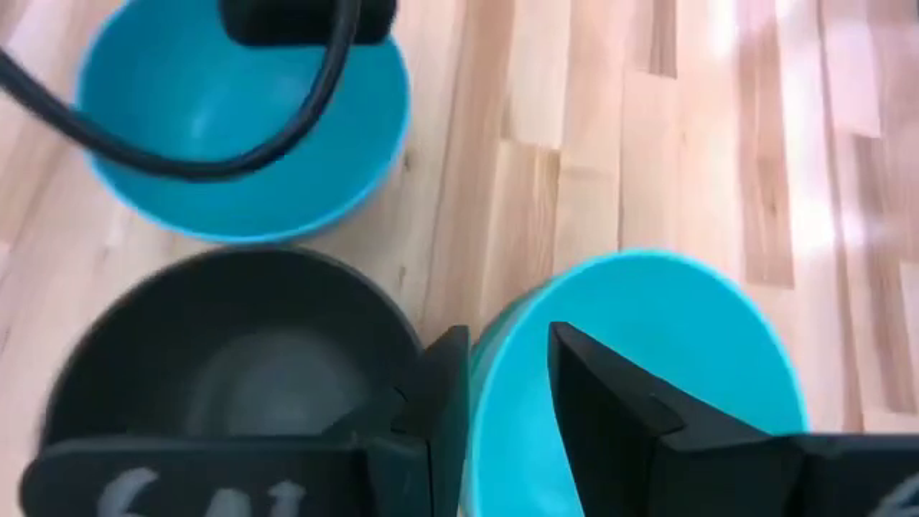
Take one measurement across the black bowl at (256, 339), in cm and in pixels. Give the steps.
Actual size ≈ 13.3 cm
Opposite edges: (75, 350), (415, 335)
Size in the image = √((415 - 75)² + (350 - 335)²) = 340 px
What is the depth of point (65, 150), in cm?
27.1
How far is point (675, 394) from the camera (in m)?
0.070
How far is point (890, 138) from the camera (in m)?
0.369
